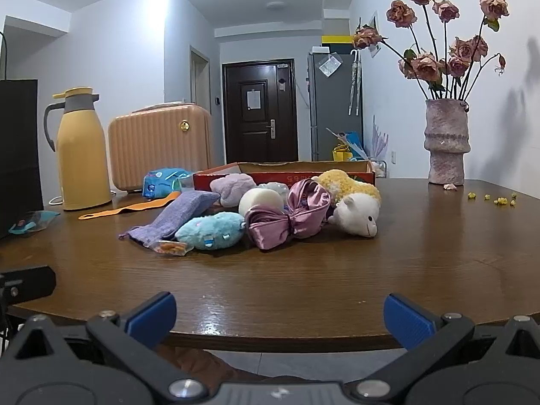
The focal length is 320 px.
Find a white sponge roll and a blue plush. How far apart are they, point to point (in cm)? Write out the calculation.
White sponge roll: pixel (258, 202), depth ≈ 43.1 cm
Blue plush: pixel (212, 230), depth ≈ 36.7 cm
Gap across the image ≈ 6.1 cm
Depth gap = 43.1 - 36.7 = 6.4 cm
Straight-line distance = sqrt(gap across the image^2 + depth gap^2) = sqrt(6.1^2 + 6.4^2) = 8.8 cm
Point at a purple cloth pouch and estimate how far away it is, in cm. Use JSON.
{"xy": [171, 219], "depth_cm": 43.3}
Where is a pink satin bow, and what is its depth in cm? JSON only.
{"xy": [293, 217], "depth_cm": 40.3}
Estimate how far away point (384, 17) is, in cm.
189.7
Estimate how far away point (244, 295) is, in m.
0.274
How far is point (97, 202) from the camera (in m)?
0.707
